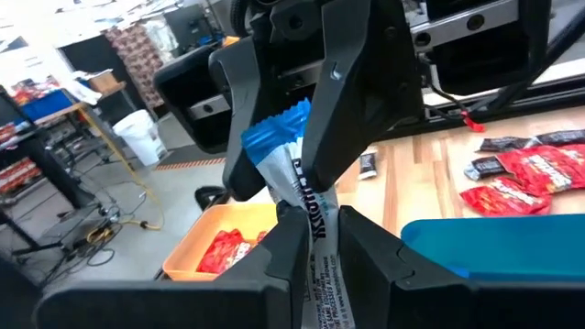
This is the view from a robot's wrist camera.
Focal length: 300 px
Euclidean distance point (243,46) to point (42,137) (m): 3.49
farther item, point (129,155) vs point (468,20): point (129,155)
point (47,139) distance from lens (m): 2.86
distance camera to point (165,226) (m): 2.42
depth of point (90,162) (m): 4.52
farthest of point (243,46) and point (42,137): point (42,137)
